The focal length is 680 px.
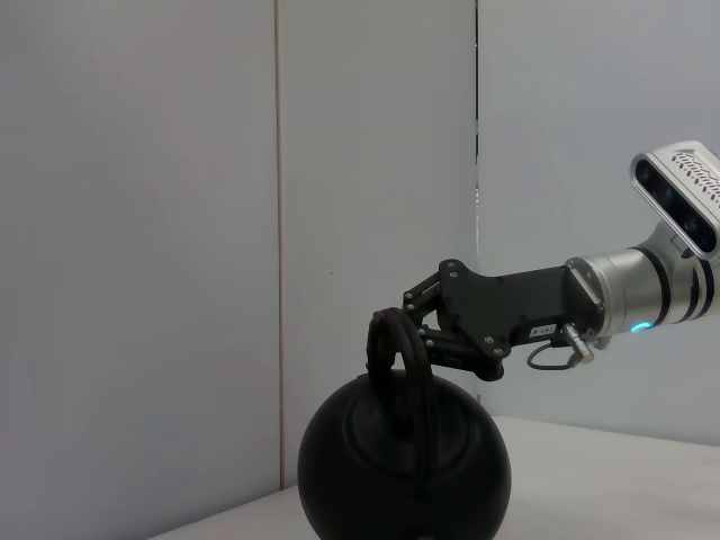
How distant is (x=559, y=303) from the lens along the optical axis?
48.3cm

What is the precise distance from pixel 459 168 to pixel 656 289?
473 millimetres

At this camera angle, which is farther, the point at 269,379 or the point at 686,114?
the point at 686,114

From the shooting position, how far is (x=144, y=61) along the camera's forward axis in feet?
1.783

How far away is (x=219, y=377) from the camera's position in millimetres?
609

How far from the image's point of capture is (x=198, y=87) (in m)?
0.584

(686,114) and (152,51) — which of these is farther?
(686,114)

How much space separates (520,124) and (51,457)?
0.699 metres

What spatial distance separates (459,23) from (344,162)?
324mm

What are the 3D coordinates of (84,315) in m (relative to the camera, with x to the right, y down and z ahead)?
(-0.197, 0.032, 0.510)

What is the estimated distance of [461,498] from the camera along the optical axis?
0.352 metres

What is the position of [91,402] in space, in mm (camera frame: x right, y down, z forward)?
(-194, 97, 515)

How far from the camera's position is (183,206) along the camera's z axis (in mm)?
574

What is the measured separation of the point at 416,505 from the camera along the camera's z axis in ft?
1.143

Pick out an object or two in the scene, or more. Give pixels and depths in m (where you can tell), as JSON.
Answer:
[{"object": "grey panelled wall", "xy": [170, 225], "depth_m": 0.565}, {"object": "black arched handle", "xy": [396, 343]}, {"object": "pot", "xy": [404, 461], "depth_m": 0.358}]

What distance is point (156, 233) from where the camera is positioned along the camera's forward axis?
554mm

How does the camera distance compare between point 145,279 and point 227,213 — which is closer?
point 145,279

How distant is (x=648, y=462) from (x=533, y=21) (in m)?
0.565
